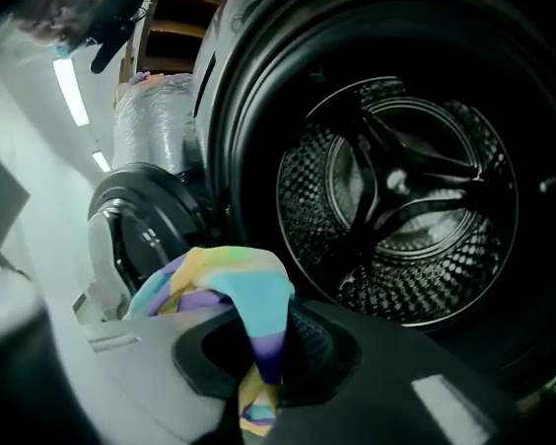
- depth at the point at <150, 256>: 21.3 cm
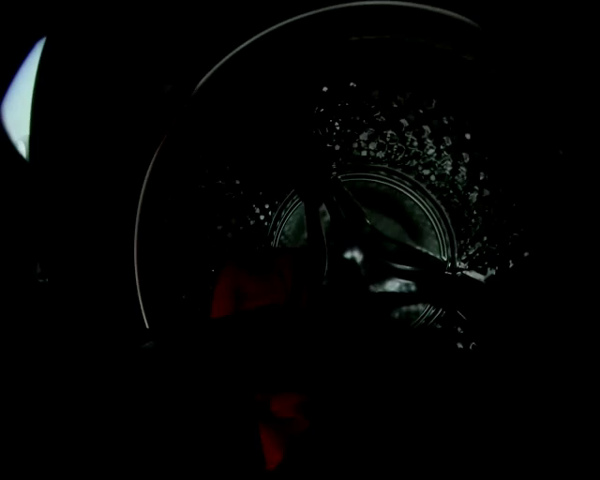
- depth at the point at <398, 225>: 30.6 cm
